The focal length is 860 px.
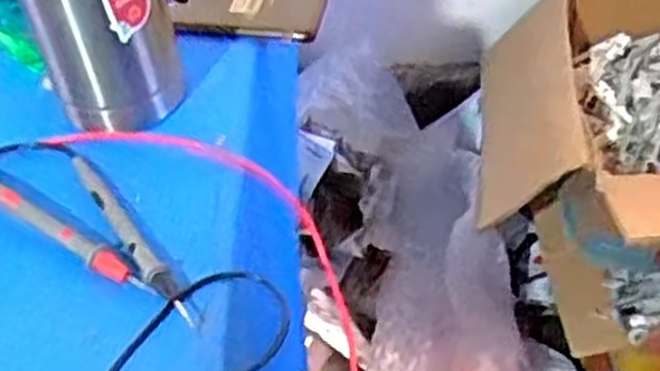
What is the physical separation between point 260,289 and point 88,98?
16.4 cm

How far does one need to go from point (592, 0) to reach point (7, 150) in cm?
72.9

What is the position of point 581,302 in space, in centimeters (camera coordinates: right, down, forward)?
(26.6, 12.4, 90.8)

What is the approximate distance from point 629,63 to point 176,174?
633 millimetres

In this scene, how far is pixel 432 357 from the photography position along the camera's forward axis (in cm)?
99.9

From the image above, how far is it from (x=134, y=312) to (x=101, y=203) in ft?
0.269

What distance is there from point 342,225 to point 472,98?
222 mm

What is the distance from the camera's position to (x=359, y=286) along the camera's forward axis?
1.066 meters

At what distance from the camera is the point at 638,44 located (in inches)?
37.96

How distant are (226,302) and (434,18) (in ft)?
2.007

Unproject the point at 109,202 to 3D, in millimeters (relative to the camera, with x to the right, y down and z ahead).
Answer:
(-124, 10, 492)

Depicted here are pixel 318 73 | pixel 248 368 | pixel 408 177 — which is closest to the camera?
pixel 248 368

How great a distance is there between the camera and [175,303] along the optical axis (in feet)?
1.460

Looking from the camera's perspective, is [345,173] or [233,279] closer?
[233,279]

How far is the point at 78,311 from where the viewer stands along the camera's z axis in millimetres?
451

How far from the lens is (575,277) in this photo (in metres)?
0.909

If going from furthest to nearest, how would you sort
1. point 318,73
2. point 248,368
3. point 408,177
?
1. point 408,177
2. point 318,73
3. point 248,368

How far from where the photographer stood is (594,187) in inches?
30.32

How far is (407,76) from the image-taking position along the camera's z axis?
40.64 inches

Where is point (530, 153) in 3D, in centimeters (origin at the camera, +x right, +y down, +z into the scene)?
(24.0, -3.8, 102.1)

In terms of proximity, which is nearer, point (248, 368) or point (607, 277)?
point (248, 368)

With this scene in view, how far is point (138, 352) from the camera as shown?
43.1 centimetres

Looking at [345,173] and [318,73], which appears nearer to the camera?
[318,73]
